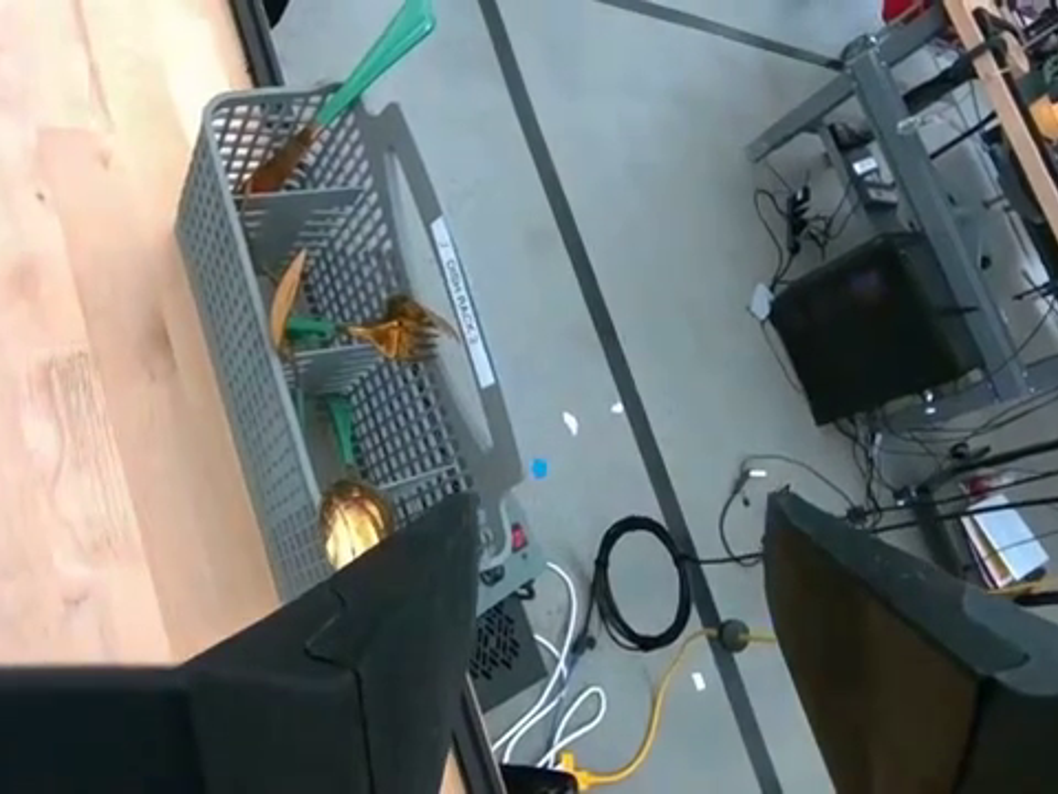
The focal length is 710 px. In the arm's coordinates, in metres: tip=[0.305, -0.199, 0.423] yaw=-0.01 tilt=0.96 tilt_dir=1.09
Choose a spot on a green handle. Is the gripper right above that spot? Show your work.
Green handle: pixel (397, 43)
Where the gripper would land: (182, 691)
Gap right in the picture ≈ 0.014 m
Gap up in the picture ≈ 0.357 m
Picture right, in the arm's axes = (cos(yaw), sin(yaw)) = (cos(-0.01), sin(-0.01)) = (1.000, -0.010)
Picture up, in the arm's axes = (-sin(yaw), cos(yaw)) = (0.010, 1.000)
Move = gap right × picture right + gap up × picture up = 0.014 × (1.000, -0.010) + 0.357 × (0.010, 1.000) = (0.018, 0.357) m
New position = tip + move = (0.305, -0.199) + (0.018, 0.357) = (0.323, 0.158) m
Distance to move = √(0.018² + 0.357²) = 0.357 m
Lined up (within 0.02 m)? 0.357 ≥ 0.02, so no
